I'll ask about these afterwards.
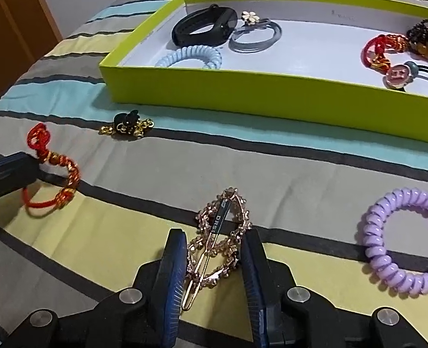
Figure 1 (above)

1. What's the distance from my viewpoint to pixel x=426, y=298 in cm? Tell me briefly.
It's roughly 9.6 cm from the lens.
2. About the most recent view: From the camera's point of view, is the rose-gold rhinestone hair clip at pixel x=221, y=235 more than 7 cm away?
yes
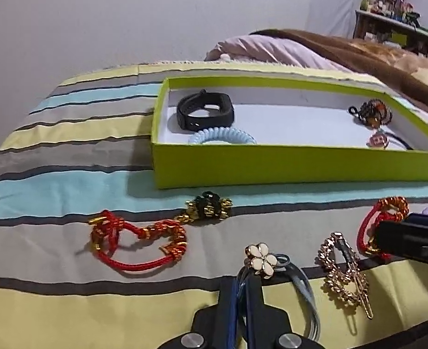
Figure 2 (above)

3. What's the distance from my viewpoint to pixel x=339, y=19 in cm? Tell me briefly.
Roughly 190.0 cm from the viewpoint.
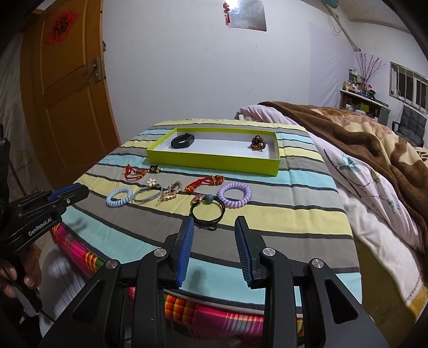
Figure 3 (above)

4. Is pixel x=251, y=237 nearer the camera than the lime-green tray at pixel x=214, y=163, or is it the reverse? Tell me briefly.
Pixel x=251, y=237 is the nearer one.
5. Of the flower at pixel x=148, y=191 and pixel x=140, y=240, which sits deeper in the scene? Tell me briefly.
I'd go with the flower at pixel x=148, y=191.
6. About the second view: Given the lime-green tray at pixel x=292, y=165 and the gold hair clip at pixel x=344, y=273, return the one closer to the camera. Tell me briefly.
Looks like the gold hair clip.
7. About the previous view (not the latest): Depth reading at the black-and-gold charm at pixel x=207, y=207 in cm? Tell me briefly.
That's 16.8 cm.
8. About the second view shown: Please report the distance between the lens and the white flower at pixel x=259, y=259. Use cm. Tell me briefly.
Approximately 12.4 cm.
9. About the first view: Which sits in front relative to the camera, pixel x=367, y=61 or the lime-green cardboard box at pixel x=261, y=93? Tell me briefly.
I'd say the lime-green cardboard box at pixel x=261, y=93.
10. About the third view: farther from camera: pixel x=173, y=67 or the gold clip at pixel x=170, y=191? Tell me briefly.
The more distant is pixel x=173, y=67.
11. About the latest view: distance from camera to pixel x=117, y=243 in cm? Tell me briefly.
18.6 cm, roughly.
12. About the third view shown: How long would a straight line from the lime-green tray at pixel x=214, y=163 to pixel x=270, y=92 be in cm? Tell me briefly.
The distance is about 151.6 cm.
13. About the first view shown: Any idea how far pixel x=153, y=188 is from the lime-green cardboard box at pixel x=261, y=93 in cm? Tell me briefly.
About 8.1 cm.
